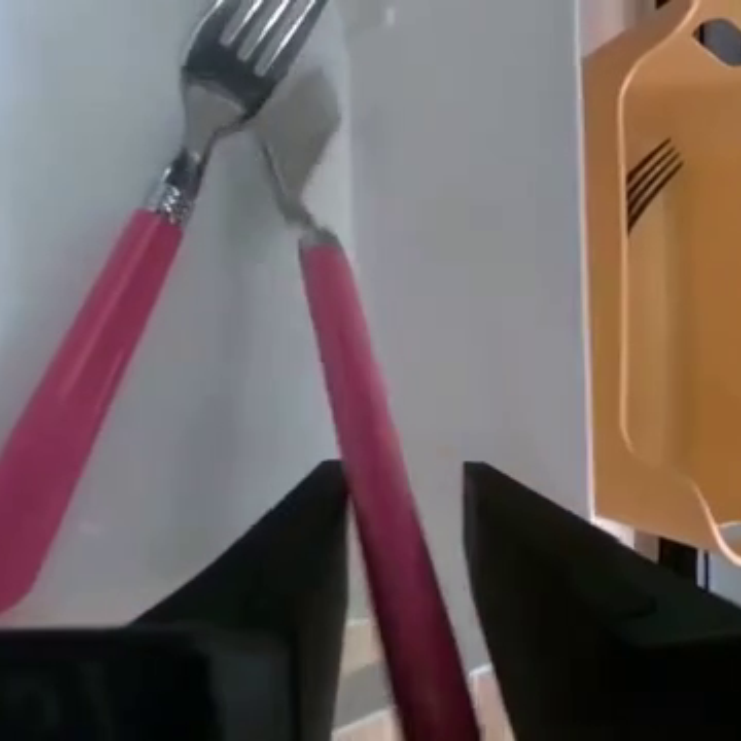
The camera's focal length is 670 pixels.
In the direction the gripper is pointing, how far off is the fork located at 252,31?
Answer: ~9.9 centimeters
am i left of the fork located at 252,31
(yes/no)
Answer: no
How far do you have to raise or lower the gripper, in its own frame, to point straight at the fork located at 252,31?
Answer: 7.8 centimeters up
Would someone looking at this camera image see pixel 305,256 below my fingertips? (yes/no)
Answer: no
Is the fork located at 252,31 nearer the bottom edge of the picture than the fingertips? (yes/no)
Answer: no
